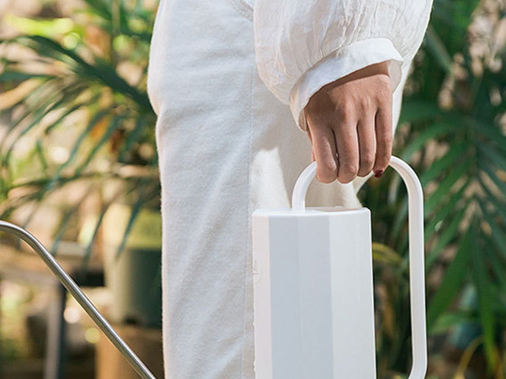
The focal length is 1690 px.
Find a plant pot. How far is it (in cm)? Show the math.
Location: (133, 265)
Edge pixels: (128, 205), (137, 324)
Size in the image = √((137 - 128)² + (324 - 205)²) = 119 px
True size ≈ 19.6 cm
Distance = focal length · true size / size in the image = 1690 · 19.6 / 119 = 278.4 cm
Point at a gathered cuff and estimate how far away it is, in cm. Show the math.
Location: (343, 68)
Edge pixels: (289, 100), (393, 46)
Size in the image = √((393 - 289)² + (100 - 46)²) = 117 px
True size ≈ 10.0 cm
Distance = focal length · true size / size in the image = 1690 · 10.0 / 117 = 144.4 cm
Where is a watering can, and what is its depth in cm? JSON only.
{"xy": [304, 332], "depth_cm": 140.6}
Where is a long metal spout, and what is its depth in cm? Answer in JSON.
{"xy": [94, 316], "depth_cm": 143.2}
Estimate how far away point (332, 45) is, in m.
1.424
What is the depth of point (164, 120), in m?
1.625
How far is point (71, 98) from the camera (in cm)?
245.3
